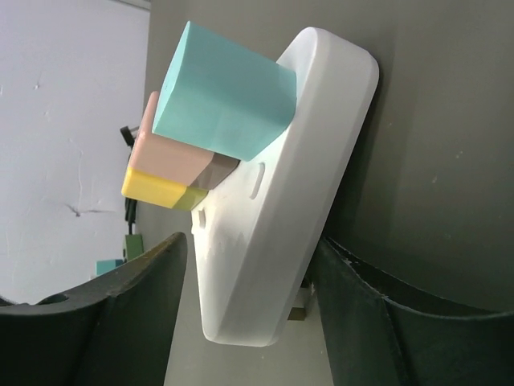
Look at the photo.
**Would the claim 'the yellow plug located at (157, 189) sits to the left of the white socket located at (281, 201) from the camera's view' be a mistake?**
No.

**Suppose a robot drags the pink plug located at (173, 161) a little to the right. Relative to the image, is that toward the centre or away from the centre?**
Toward the centre.

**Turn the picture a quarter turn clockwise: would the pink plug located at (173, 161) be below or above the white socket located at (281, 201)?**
Above.

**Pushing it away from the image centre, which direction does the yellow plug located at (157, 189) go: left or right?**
Left.

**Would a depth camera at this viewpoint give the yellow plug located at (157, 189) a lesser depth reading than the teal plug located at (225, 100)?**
No.

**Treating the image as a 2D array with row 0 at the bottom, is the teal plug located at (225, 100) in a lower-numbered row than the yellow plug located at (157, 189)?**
No.

